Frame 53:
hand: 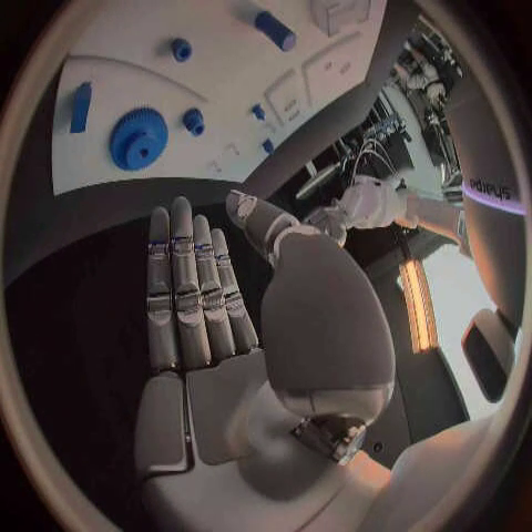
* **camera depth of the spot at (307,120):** 27.7 centimeters
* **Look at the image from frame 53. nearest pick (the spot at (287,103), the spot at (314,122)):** The spot at (287,103)
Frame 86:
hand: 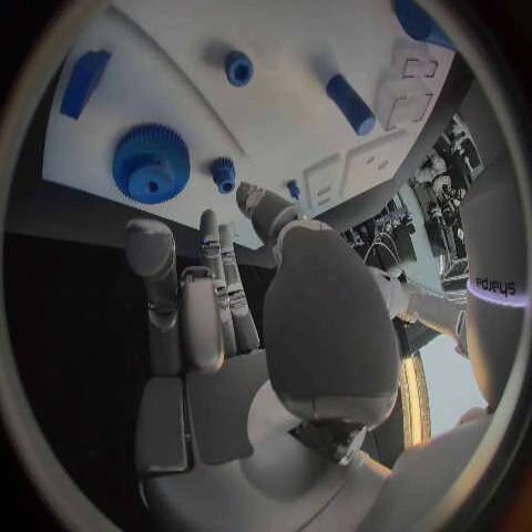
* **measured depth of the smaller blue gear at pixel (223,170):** 11.7 centimeters
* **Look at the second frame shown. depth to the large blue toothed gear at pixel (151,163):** 7.2 centimeters
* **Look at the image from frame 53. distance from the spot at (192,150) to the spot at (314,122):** 31.0 centimeters
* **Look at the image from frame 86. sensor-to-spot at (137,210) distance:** 12.6 centimeters
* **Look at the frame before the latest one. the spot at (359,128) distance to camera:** 52.3 centimeters
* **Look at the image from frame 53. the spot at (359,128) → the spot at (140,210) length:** 89.6 centimeters
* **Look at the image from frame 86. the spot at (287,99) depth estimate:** 8.5 centimeters
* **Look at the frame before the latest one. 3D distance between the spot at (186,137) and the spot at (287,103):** 16.6 centimeters
